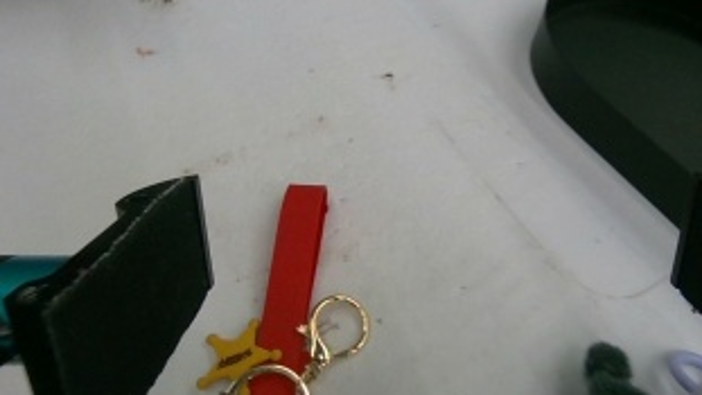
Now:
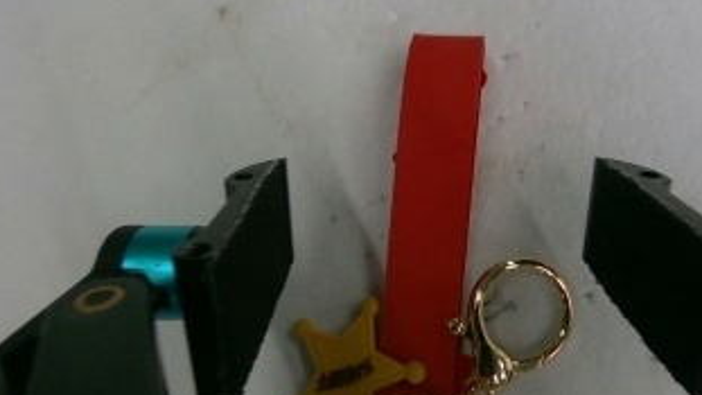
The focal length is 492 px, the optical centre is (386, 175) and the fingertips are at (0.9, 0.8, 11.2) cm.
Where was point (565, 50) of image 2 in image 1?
[372, 197]
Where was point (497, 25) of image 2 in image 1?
[337, 184]
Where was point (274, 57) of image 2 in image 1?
[213, 195]
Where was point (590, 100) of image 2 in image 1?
[384, 221]
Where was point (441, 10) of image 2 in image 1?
[308, 176]
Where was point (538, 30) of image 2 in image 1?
[358, 187]
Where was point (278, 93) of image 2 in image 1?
[213, 213]
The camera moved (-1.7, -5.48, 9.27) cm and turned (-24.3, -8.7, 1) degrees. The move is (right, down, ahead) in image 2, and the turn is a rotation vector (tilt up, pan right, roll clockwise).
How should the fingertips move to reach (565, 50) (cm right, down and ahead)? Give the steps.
Match in image 1: (372, 197)
Lens distortion: small
Corrected for the turn = (372, 197) rotated by (24.3, 8.7, -1) degrees = (448, -23)
Disparity in x = 448 − 565 = -117 px
Pixels from centre = 448 − 386 = 62 px
Depth = (focal length × move right − pixels from centre × move ahead) ÷ disparity = (492 × (-1.7) − 62 × 9.27) ÷ (-117) = (-836.4 − 574.74) ÷ (-117) = -1411.14 ÷ (-117) = 12.1 cm
Right of the camera = (x − centre x) × depth ÷ focal length = (565 − 386) × 12.1 ÷ 492 = 4.4 cm
Down from the camera = (y − centre y) × depth ÷ focal length = (50 − 175) × 12.1 ÷ 492 = -3.1 cm
Offset = (right, down, depth) − fingertips = (4.4, -3.1, 12.1) − (0.9, 0.8, 11.2) = (3.5, -3.9, 0.9) cm
Would closing now pinch that exact spot? no
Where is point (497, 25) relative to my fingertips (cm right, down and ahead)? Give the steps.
Match in image 1: (337, 184)
Lens distortion: small
Corrected for the turn = (337, 184) rotated by (24.3, 8.7, -1) degrees = (410, -36)
Disparity in x = 410 − 497 = -87 px
Pixels from centre = 410 − 386 = 24 px
Depth = (focal length × move right − pixels from centre × move ahead) ÷ disparity = (492 × (-1.7) − 24 × 9.27) ÷ (-87) = (-836.4 − 222.48) ÷ (-87) = -1058.88 ÷ (-87) = 12.2 cm
Right of the camera = (x − centre x) × depth ÷ focal length = (497 − 386) × 12.2 ÷ 492 = 2.8 cm
Down from the camera = (y − centre y) × depth ÷ focal length = (25 − 175) × 12.2 ÷ 492 = -3.7 cm
Offset = (right, down, depth) − fingertips = (2.8, -3.7, 12.2) − (0.9, 0.8, 11.2) = (1.9, -4.5, 1.0) cm
Would closing now pinch that exact spot? no
